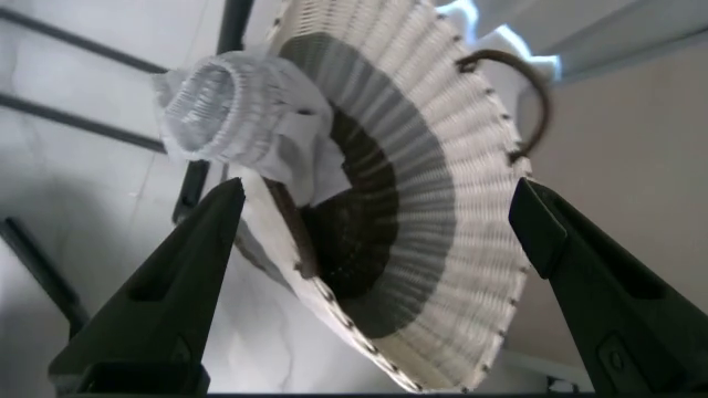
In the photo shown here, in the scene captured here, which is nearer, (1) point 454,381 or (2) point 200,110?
(2) point 200,110

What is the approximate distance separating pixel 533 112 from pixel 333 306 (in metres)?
1.027

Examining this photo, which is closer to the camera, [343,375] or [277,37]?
[277,37]

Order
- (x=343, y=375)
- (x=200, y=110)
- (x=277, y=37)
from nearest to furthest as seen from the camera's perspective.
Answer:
1. (x=200, y=110)
2. (x=277, y=37)
3. (x=343, y=375)

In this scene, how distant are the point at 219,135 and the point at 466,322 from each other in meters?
0.396

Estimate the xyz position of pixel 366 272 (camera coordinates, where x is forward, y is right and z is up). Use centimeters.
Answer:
(70.6, 2.7, -14.6)

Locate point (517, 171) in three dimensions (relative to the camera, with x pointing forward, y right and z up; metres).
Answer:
(0.450, 0.207, 0.033)

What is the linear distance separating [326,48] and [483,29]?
26.90 inches

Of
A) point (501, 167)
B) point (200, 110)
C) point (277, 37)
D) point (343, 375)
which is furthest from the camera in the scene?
point (343, 375)

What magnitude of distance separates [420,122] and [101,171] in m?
0.567

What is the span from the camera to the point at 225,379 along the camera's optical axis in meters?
0.690

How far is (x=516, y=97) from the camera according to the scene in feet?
3.784

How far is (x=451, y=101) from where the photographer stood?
0.491 meters

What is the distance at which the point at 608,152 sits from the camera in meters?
0.884

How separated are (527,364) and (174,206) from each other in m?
0.926

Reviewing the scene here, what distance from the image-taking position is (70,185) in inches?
24.15

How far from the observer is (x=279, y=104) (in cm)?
23.3

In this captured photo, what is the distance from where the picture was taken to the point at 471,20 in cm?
104.5

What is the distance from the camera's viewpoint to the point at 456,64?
44.4 centimetres

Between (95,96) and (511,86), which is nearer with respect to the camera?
(95,96)

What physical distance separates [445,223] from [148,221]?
533 mm

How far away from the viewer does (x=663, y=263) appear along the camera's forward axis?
738 millimetres

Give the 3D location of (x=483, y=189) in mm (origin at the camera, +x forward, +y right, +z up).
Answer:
(506, 185, 13)
